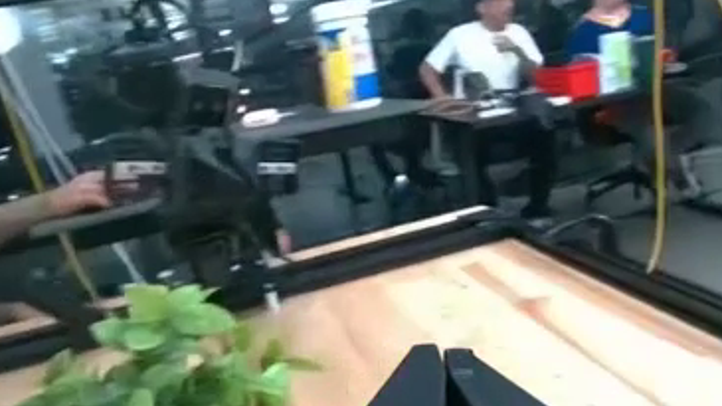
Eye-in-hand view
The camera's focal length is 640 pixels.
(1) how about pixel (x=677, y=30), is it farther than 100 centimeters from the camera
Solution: yep
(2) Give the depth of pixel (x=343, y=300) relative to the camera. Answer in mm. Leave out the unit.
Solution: 703
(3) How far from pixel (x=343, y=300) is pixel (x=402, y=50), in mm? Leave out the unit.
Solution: 2970
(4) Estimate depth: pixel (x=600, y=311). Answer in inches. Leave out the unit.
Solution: 21.6
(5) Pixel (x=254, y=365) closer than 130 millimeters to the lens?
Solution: nope
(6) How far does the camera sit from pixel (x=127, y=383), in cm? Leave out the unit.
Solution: 28.1
